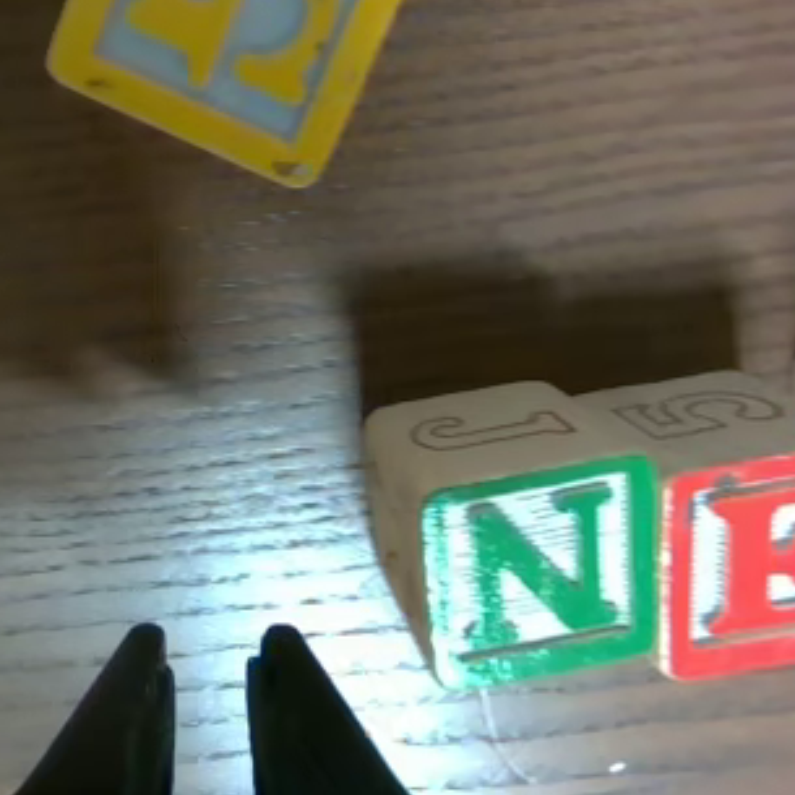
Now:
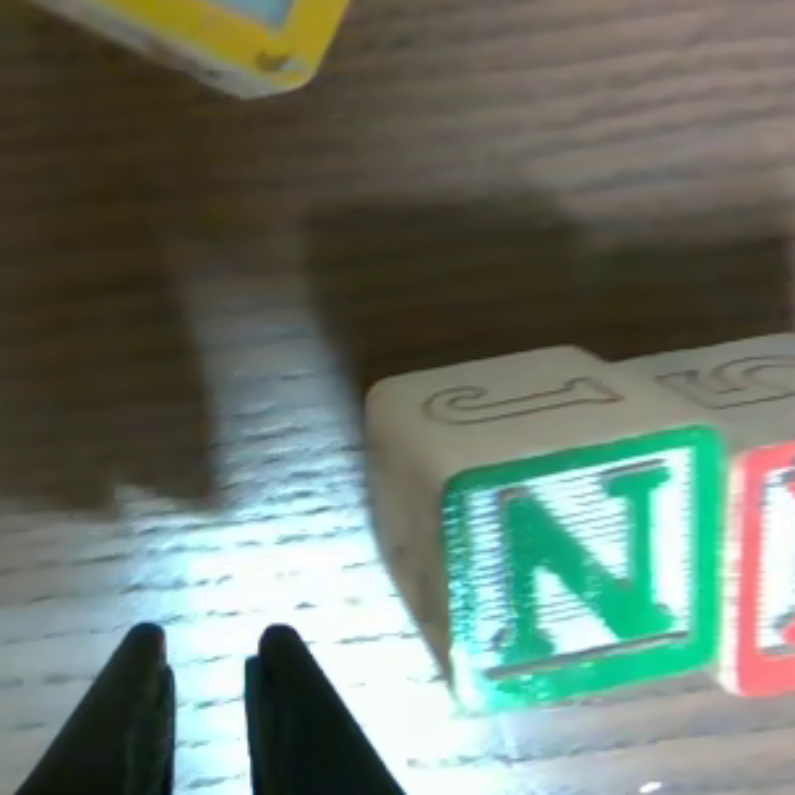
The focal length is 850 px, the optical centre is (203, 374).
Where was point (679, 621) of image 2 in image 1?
[621, 616]
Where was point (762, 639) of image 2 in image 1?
[693, 632]
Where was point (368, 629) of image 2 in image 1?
[365, 622]
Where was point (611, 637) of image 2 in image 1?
[564, 628]
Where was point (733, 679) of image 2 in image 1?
[668, 665]
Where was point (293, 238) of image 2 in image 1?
[303, 288]
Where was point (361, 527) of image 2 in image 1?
[359, 534]
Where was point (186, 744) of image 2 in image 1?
[207, 721]
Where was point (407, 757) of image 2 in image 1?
[402, 736]
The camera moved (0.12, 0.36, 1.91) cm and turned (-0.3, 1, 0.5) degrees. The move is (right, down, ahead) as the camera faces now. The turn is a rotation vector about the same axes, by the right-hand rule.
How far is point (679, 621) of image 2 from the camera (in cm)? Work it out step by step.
Match in image 1: (621, 616)
Lens distortion: small
Corrected for the turn = (621, 616) rotated by (0.3, -1, -0.5) degrees = (604, 606)
Disparity in x = 604 - 679 = -75 px
Pixels from centre = 604 - 203 = 401 px
Depth = (focal length × move right - pixels from centre × move ahead) / disparity = (850 × 0.12 - 401 × 1.91) / (-75) = (102 - 765.91) / (-75) = -663.91 / (-75) = 8.9 cm
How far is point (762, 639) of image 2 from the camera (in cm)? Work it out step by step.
Match in image 1: (693, 632)
Lens distortion: small
Corrected for the turn = (693, 632) rotated by (0.3, -1, -0.5) degrees = (675, 620)
Disparity in x = 675 - 762 = -87 px
Pixels from centre = 675 - 203 = 472 px
Depth = (focal length × move right - pixels from centre × move ahead) / disparity = (850 × 0.12 - 472 × 1.91) / (-87) = (102 - 901.52) / (-87) = -799.52 / (-87) = 9.2 cm
